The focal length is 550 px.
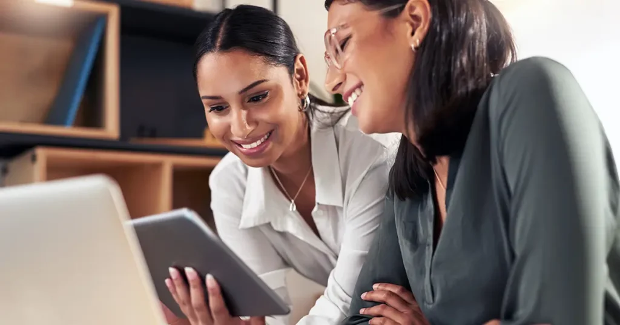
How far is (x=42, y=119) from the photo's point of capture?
5.78 ft

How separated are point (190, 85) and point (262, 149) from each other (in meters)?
1.01

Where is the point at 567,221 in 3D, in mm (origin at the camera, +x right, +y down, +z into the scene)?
(288, 66, 621)

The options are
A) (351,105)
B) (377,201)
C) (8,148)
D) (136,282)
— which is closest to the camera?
(136,282)

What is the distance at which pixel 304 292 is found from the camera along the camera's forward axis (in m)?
1.64

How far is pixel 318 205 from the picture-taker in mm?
1208

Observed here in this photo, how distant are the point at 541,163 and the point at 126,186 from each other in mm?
1412

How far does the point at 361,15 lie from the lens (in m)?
0.84

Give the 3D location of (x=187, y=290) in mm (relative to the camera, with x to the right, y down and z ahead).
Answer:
(-216, 226, 976)

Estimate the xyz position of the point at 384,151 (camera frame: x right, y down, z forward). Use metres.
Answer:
(0.15, -0.02, 1.14)

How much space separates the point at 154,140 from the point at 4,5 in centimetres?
58

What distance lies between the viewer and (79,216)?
45 centimetres

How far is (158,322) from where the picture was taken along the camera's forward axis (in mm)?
476

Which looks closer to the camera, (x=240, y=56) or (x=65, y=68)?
(x=240, y=56)

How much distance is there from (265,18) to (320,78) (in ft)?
2.57

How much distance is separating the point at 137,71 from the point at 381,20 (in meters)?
1.33

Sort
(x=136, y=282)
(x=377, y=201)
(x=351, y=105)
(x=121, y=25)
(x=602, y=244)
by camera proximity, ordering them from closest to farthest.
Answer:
(x=136, y=282)
(x=602, y=244)
(x=351, y=105)
(x=377, y=201)
(x=121, y=25)

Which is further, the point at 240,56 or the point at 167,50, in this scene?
the point at 167,50

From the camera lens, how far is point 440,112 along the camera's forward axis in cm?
76

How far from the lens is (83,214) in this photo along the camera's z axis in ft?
1.49

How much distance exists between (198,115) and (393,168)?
1.18 metres

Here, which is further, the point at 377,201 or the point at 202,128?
the point at 202,128

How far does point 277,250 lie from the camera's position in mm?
1339
